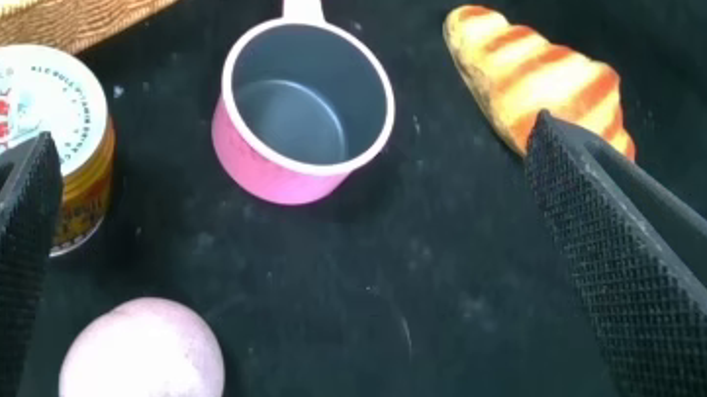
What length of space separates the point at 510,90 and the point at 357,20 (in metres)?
0.10

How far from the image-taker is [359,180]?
1.202ft

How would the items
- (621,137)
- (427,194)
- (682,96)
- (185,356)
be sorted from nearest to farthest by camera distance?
(185,356)
(427,194)
(621,137)
(682,96)

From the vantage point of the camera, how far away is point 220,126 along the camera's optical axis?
0.31 metres

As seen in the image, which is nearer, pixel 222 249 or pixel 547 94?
pixel 222 249

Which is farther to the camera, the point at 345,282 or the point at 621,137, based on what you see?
the point at 621,137

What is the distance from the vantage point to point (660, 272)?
97 millimetres

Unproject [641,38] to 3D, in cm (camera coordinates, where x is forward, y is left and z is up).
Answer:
(49.9, -20.7, 11.9)

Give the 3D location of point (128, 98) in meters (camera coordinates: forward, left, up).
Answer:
(0.330, 0.123, 0.055)

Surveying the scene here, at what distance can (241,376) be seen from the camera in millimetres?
303

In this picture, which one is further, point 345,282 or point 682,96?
point 682,96

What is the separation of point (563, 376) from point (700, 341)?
29.8 centimetres

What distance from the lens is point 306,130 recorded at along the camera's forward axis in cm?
35.8

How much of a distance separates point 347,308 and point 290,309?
0.03m

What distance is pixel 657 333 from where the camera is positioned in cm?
9.8

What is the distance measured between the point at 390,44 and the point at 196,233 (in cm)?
18.2

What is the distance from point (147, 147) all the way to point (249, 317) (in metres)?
0.10

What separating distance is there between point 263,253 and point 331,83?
10.2 cm

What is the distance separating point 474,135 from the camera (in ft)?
1.34

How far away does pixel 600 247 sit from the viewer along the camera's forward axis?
112 millimetres

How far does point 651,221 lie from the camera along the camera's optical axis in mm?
109

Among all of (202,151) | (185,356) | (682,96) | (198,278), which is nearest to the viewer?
(185,356)

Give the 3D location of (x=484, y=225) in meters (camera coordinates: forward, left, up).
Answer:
(0.387, -0.073, -0.015)
